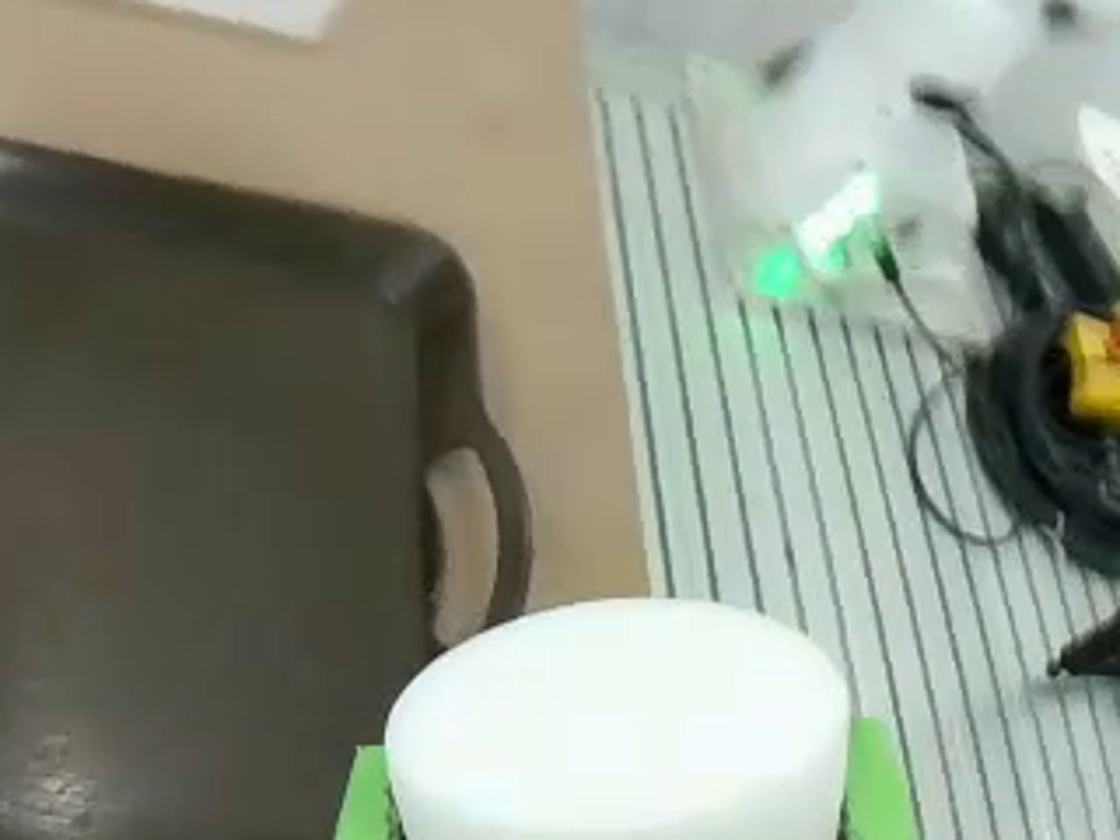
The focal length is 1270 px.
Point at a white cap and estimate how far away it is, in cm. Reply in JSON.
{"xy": [617, 771], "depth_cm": 12.0}
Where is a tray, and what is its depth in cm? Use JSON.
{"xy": [141, 411], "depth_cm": 45.9}
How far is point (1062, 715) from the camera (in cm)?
78.8
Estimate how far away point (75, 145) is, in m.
0.510
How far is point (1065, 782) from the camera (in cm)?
76.1
